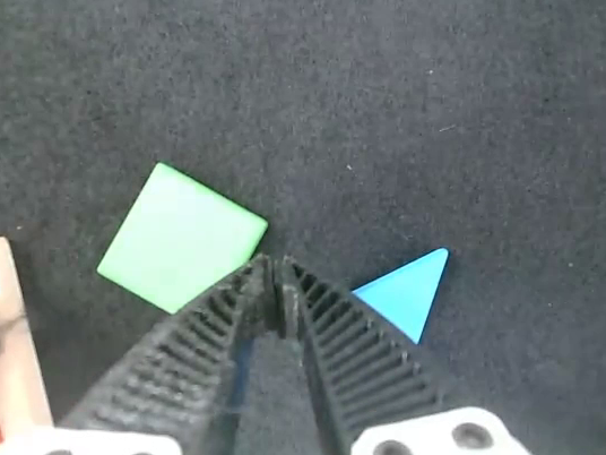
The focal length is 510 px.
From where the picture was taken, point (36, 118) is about fifteen centimetres away.
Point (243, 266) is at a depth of twelve centimetres.
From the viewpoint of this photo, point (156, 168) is fourteen centimetres away.
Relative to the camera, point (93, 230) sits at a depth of fifteen centimetres.
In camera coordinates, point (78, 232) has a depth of sixteen centimetres.
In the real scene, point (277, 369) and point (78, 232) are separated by seven centimetres, point to point.
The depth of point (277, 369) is fifteen centimetres.
